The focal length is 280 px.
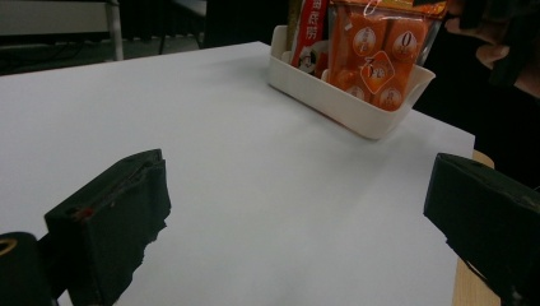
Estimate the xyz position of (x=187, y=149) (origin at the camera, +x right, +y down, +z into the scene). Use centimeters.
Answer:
(-8.6, -0.4, 28.8)

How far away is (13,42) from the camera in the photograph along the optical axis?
1650 mm

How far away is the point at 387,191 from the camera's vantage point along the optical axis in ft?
1.009

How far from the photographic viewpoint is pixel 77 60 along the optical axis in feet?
5.690

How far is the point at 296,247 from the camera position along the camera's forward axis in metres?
0.221

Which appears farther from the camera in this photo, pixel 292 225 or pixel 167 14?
pixel 167 14

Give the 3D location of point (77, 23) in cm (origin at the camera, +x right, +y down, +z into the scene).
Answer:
(-102.1, -68.5, 144.8)

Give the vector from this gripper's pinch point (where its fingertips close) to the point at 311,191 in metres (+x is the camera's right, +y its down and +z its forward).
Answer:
(0.032, 0.031, 0.166)

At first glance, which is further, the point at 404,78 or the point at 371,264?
the point at 404,78

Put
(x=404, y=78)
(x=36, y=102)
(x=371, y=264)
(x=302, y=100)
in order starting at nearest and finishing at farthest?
1. (x=371, y=264)
2. (x=36, y=102)
3. (x=404, y=78)
4. (x=302, y=100)

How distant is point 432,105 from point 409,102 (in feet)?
1.315

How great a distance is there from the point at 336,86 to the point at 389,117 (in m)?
0.085

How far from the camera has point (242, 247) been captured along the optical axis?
21.0 centimetres

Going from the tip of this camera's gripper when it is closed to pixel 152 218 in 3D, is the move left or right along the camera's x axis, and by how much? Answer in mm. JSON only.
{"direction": "left", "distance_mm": 44}

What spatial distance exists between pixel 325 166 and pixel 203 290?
192 mm

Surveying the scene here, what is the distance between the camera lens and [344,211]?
0.267 m

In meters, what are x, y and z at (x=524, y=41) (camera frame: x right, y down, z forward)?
(0.244, -0.108, 0.265)

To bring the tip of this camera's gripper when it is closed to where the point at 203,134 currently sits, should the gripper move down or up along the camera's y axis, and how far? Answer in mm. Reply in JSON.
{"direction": "up", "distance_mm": 29}

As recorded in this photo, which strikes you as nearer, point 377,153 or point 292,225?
point 292,225

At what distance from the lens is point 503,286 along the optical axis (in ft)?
0.209

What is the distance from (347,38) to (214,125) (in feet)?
0.692

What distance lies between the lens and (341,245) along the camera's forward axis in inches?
9.17

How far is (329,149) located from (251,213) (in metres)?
0.154

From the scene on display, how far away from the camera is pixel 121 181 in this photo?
6.9cm

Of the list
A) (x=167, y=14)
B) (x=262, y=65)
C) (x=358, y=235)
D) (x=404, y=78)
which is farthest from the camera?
(x=167, y=14)

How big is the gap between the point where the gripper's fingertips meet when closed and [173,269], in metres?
0.125

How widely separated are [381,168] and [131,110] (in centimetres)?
30.9
